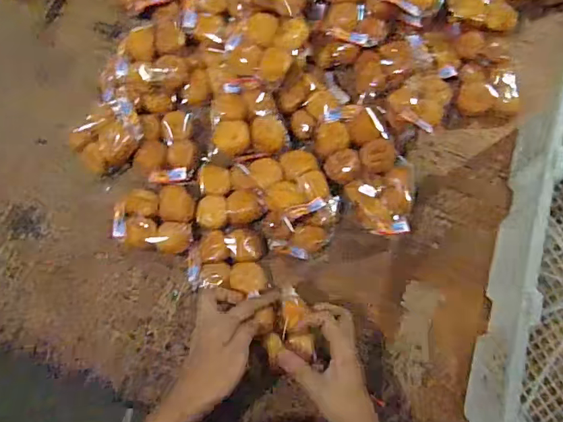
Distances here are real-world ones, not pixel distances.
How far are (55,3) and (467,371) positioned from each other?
0.831 metres

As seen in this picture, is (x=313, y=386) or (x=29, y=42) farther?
(x=29, y=42)

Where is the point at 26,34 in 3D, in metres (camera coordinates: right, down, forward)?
(-0.418, -0.290, 0.781)

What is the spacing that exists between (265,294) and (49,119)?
0.476 metres

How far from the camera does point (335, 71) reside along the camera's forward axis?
0.709 m

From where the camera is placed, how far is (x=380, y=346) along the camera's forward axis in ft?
2.122

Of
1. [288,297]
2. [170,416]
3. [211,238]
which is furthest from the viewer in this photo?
[211,238]

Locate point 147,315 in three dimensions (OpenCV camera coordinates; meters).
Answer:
(-0.182, 0.143, 0.648)

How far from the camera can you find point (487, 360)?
623 millimetres

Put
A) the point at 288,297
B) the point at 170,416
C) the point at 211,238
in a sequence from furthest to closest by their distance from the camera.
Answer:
the point at 211,238 → the point at 288,297 → the point at 170,416

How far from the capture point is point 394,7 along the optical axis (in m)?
0.641

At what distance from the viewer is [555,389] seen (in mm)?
633

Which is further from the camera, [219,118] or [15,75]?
[15,75]

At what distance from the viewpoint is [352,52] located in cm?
68.8

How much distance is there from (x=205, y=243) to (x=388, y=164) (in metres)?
0.273

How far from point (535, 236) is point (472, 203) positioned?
181 mm

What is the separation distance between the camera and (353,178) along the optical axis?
0.657m

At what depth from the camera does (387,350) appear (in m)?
0.647

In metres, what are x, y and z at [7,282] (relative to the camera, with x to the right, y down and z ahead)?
(-0.378, 0.099, 0.657)

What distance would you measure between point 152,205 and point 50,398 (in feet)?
0.924

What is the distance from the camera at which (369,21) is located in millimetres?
637

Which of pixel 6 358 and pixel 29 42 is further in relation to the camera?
pixel 29 42

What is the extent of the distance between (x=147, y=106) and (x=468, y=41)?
1.556 ft
